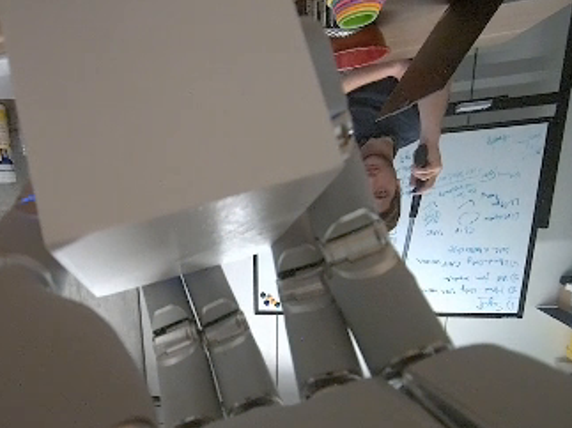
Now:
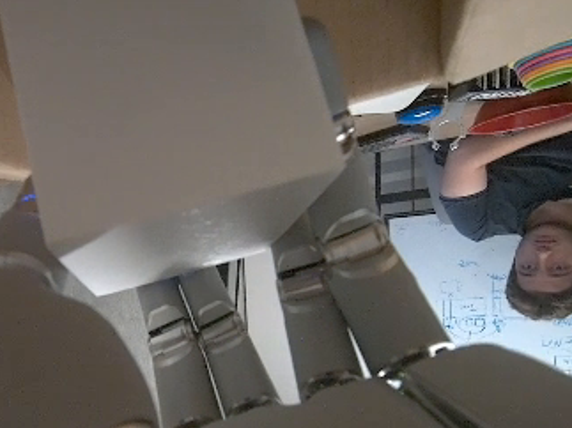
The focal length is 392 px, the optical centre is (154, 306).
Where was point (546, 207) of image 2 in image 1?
[372, 142]
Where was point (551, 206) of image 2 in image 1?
[375, 141]
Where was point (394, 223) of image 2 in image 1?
hidden
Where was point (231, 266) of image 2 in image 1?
hidden
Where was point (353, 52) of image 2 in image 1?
out of view
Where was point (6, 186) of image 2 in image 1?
out of view
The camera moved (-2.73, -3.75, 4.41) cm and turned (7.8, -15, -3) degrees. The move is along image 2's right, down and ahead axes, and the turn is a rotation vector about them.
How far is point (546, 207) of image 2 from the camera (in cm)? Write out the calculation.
In image 1: (372, 142)
Lens distortion: small, but non-square pixels can throw off triangulation
Depth ≈ 118.6 cm
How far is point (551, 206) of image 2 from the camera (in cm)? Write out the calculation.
In image 1: (375, 141)
Lens distortion: small, but non-square pixels can throw off triangulation
Depth ≈ 118.0 cm
